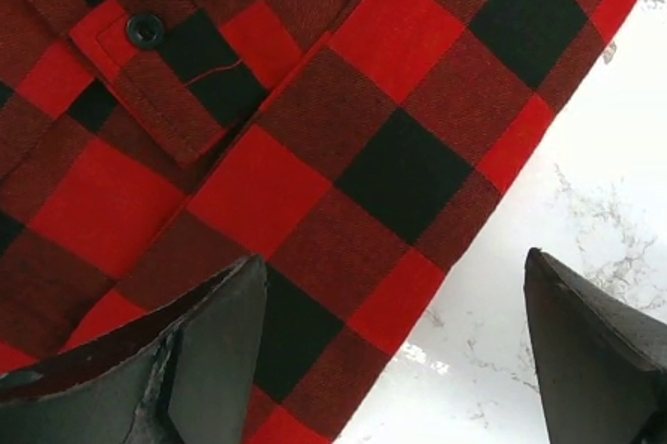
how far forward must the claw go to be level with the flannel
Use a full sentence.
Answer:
The forward distance from the fingertips along the gripper's pointing direction to the flannel is 9.5 cm.
